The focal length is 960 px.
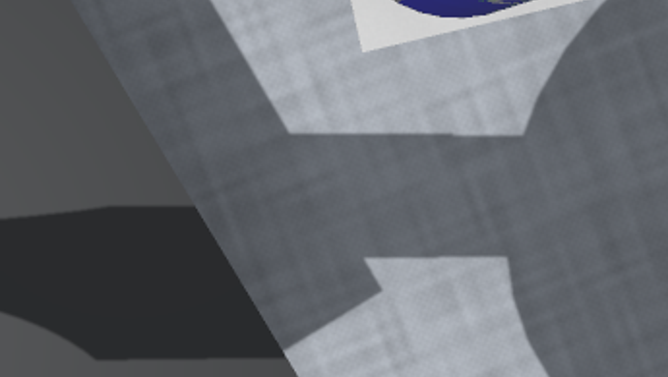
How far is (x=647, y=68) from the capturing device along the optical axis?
0.218 meters

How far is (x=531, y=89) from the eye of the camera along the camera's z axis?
8.39 inches

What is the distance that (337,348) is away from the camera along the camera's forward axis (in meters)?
0.208

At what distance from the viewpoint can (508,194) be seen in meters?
0.214
